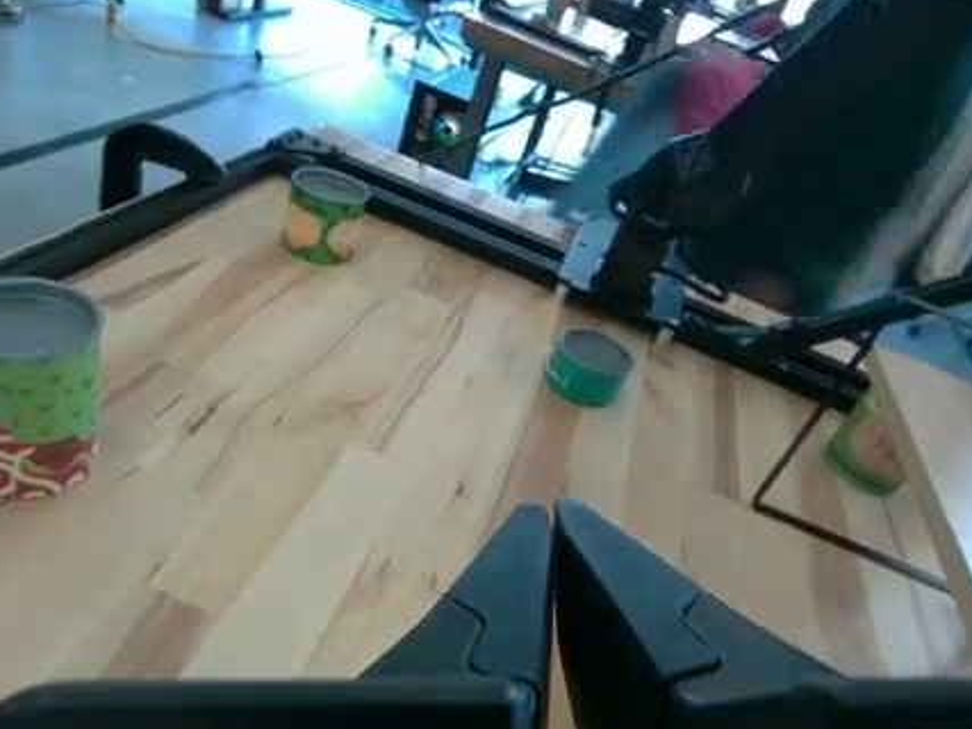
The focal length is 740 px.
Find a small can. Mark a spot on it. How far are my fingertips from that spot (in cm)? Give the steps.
Where the fingertips would meet: at (548, 535), depth: about 11.0 cm
Small can: at (14, 322), depth: about 33.1 cm
Forward = object depth - fingertip depth = 33.1 - 11.0 = 22.1 cm
Right of the fingertips: about -22.1 cm
Down from the fingertips: about -5.7 cm
Distance = sqrt(forward^2 + right^2 + down^2) = sqrt(22.1^2 + (-22.1)^2 + (-5.7)^2) = 31.8 cm
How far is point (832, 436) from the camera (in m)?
0.645
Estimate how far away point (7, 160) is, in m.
2.352
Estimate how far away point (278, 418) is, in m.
0.455
